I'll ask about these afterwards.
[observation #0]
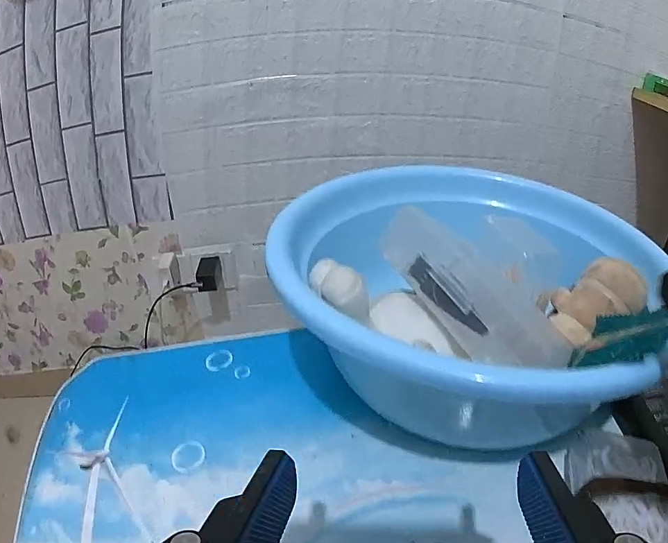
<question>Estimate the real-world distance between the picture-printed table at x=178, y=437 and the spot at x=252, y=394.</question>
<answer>Best guess: 56 millimeters.</answer>
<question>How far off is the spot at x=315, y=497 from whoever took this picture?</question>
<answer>195 millimeters from the camera.</answer>
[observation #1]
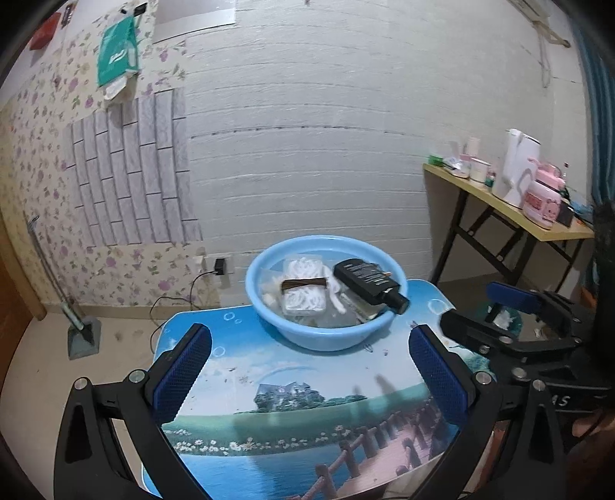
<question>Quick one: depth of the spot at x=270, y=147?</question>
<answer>Roughly 721 millimeters from the viewpoint.</answer>
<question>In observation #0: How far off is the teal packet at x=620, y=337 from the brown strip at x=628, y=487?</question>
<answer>My estimate is 77 millimeters.</answer>
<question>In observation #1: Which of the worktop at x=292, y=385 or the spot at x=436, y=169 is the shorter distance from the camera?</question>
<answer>Should be the worktop at x=292, y=385.</answer>
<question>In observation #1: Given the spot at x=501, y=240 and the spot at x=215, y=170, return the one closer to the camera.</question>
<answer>The spot at x=215, y=170 is closer to the camera.</answer>
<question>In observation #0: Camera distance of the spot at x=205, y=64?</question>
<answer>I'd say 630 millimeters.</answer>
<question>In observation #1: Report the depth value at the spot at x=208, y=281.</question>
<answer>That's 974 millimeters.</answer>
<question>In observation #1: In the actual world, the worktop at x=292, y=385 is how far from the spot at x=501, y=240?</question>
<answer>Looks like 1514 millimeters.</answer>
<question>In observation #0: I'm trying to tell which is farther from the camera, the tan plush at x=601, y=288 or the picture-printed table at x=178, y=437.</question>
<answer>Farther: the picture-printed table</answer>
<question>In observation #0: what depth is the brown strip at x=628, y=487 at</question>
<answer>I'd estimate 145 millimeters.</answer>
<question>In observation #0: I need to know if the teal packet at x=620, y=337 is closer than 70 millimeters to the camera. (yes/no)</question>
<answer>No</answer>
